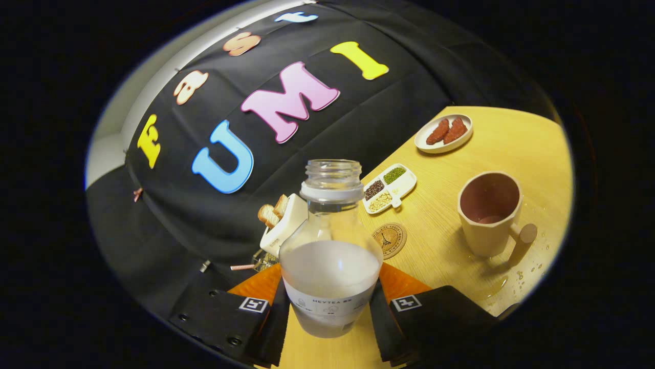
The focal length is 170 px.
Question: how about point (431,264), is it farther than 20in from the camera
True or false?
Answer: false

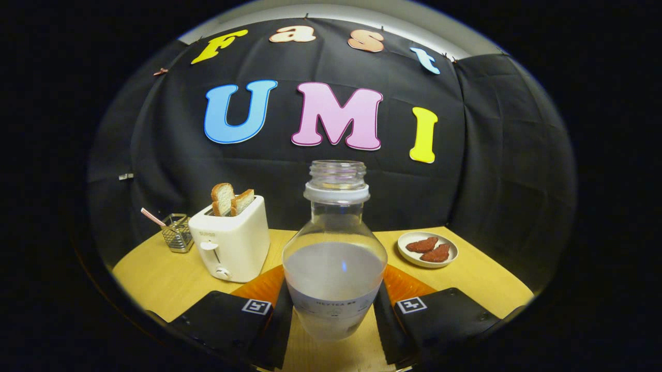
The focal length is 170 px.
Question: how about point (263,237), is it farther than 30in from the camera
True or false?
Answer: false

